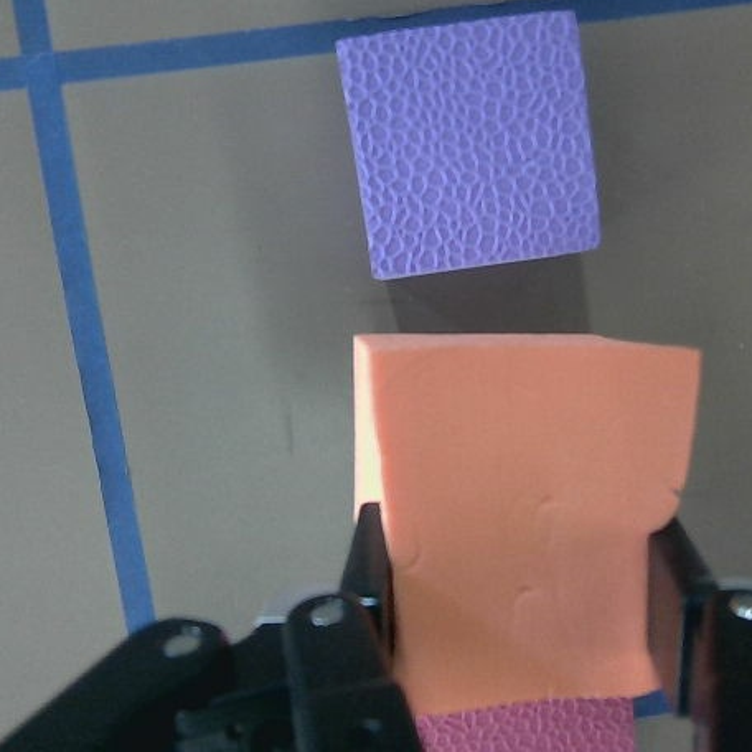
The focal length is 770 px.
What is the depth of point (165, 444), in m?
0.257
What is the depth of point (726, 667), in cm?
9.6
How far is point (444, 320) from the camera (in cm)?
25.9
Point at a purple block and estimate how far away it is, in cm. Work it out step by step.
Location: (469, 112)
Edges: (455, 26), (488, 263)
Size in pixels = √((488 - 455)² + (263 - 26)²) = 239 px
Physical size ≈ 5.8 cm
Distance from the camera = focal length × physical size / size in pixels = 770 × 5.8 / 239 = 18.7 cm
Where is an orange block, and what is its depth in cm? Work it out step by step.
Location: (523, 459)
Edges: (385, 524), (662, 524)
Size in pixels = 662 - 385 = 277 px
Physical size ≈ 4.9 cm
Distance from the camera = focal length × physical size / size in pixels = 770 × 4.9 / 277 = 13.6 cm
